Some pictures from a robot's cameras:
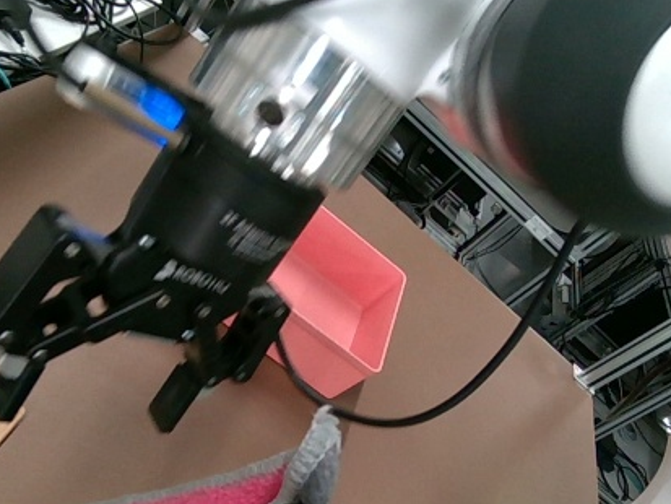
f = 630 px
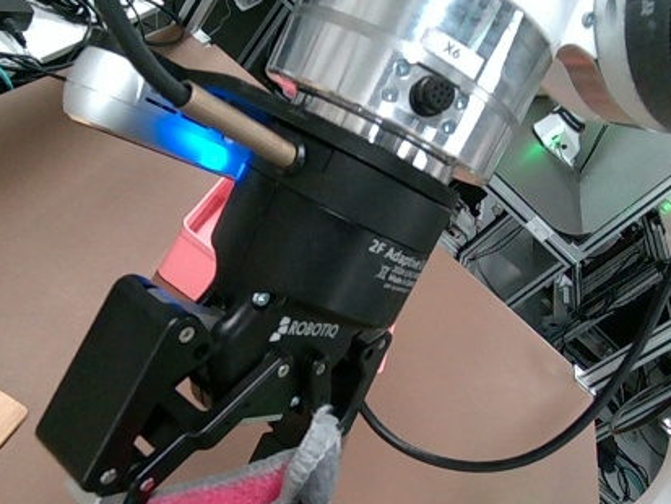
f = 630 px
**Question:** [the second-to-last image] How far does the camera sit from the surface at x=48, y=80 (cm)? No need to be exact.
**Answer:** 97 centimeters

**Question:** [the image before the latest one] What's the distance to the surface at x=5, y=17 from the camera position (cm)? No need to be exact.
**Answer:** 96 centimeters

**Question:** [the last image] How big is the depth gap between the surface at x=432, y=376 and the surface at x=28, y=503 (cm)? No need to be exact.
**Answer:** 55 centimeters

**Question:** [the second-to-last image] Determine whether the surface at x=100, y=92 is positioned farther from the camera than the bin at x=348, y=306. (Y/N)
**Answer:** N

